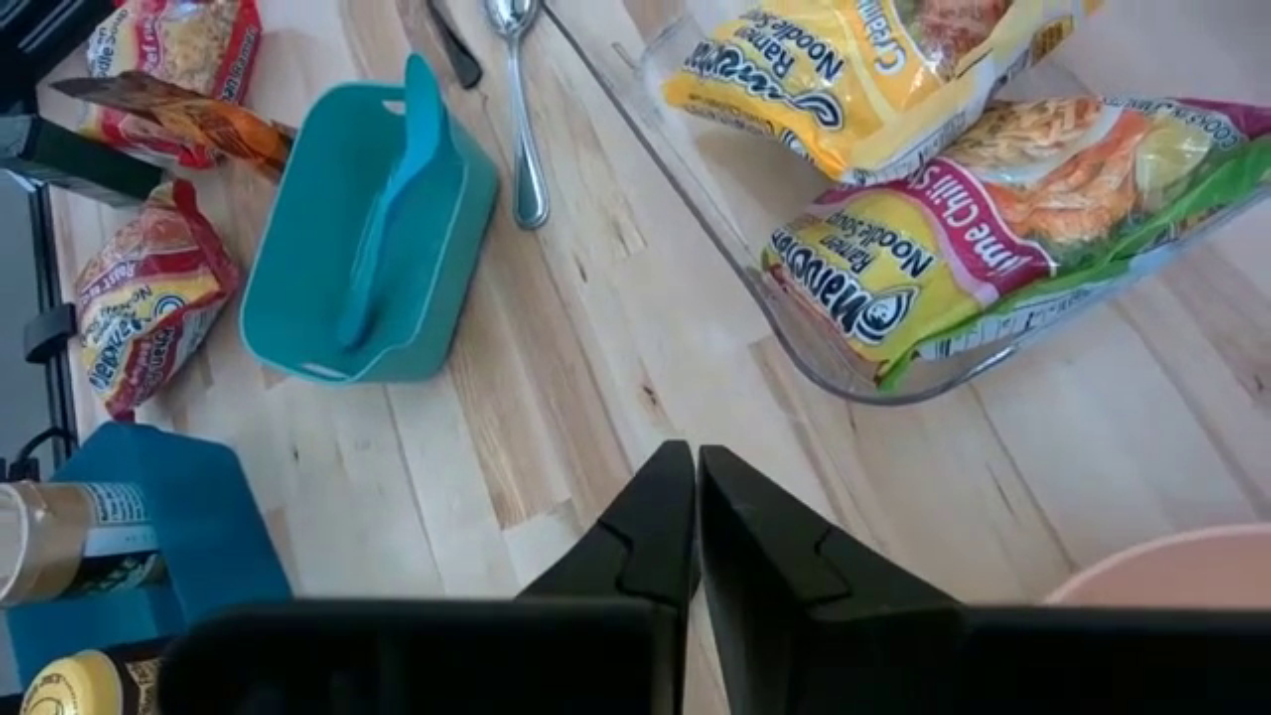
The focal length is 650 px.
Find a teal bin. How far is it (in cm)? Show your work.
Location: (350, 142)
Edge pixels: (274, 208), (473, 271)
Apparent size = sqrt((473 - 274)^2 + (271 - 208)^2) = 209 px
Real size: about 11.4 cm
Distance = focal length * real size / apparent size = 650 * 11.4 / 209 = 35.5 cm
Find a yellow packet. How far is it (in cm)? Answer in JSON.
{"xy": [854, 78], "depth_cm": 21.6}
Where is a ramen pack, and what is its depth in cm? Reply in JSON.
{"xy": [938, 259], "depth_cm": 19.0}
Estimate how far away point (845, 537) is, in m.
0.071
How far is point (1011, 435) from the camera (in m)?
0.252
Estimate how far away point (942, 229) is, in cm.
19.5
